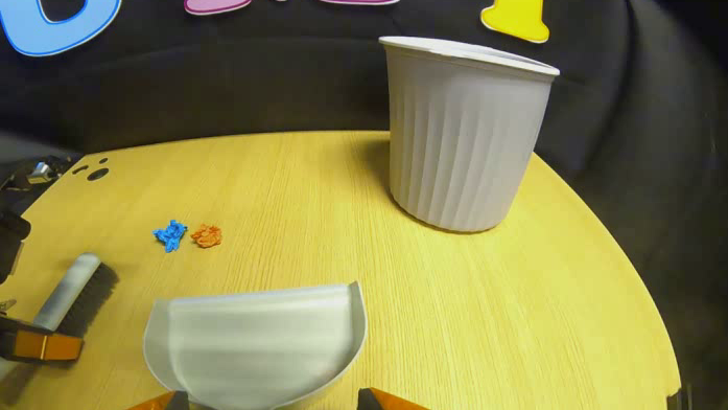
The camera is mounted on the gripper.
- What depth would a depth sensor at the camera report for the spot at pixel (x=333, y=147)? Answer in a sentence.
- The photo places the spot at pixel (x=333, y=147) at a depth of 62.8 centimetres.
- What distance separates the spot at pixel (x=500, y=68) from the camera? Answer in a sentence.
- From the lens, the spot at pixel (x=500, y=68) is about 29.2 centimetres away.
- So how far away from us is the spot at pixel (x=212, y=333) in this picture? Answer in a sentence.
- The distance between the lens and the spot at pixel (x=212, y=333) is 26.6 centimetres.
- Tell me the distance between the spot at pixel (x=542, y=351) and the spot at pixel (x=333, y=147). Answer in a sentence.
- The vector from the spot at pixel (x=542, y=351) to the spot at pixel (x=333, y=147) has a length of 51.0 centimetres.
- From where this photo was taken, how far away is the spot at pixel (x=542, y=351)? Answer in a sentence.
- The z-distance from the camera to the spot at pixel (x=542, y=351) is 28.6 centimetres.
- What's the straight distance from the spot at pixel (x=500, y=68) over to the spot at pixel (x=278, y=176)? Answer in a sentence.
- The actual distance between the spot at pixel (x=500, y=68) and the spot at pixel (x=278, y=176) is close to 38.2 centimetres.
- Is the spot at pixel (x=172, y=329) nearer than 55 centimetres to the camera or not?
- Yes
